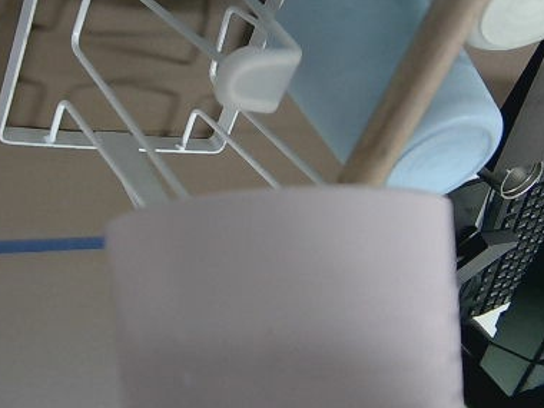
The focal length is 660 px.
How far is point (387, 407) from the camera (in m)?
0.09
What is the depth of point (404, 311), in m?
0.09
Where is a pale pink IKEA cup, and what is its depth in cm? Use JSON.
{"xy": [288, 337], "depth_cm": 8.4}
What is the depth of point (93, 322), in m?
0.45
